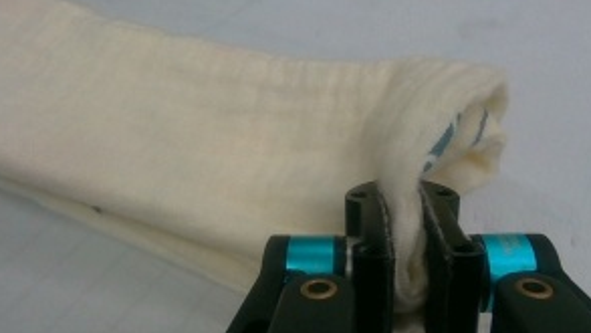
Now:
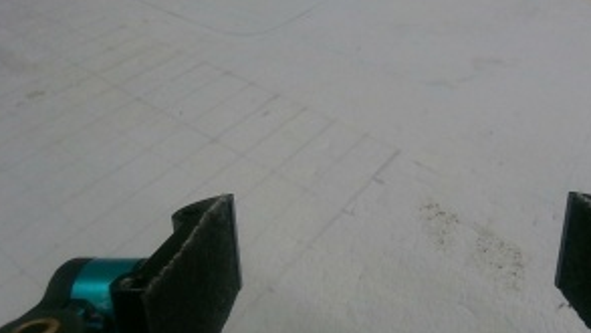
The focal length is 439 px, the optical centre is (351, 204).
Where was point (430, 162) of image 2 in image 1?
hidden
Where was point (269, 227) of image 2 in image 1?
[201, 305]
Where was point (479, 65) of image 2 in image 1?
[467, 37]
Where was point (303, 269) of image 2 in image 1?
out of view
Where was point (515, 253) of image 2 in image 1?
hidden
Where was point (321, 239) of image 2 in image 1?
hidden
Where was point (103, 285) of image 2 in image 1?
on the gripper
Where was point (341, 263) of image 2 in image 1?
out of view
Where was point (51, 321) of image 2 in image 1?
on the gripper
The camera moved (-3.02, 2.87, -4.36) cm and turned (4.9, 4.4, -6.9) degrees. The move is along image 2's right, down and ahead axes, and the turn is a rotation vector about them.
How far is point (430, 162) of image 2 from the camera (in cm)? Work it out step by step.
In image 1: hidden, so can't triangulate
Depth: about 20.8 cm
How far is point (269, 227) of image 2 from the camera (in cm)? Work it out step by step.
In image 1: (201, 305)
Lens distortion: small
Without the rotation = (201, 305) rotated by (-4.9, -4.4, 6.9) degrees = (144, 327)
Parallax in x = 144 - 269 = -125 px
Pixels from centre = 144 - 351 = -207 px
Depth = (focal length * move right - pixels from centre * move ahead) / parallax = (439 * (-3.02) - (-207) * (-4.36)) / (-125) = (-1325.78 - 902.52) / (-125) = -2228.3 / (-125) = 17.8 cm
